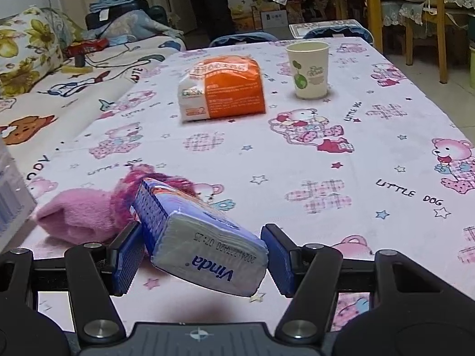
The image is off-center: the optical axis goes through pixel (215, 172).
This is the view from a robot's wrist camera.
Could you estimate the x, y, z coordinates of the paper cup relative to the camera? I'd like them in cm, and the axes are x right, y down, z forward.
[14.5, -10.7, 43.7]

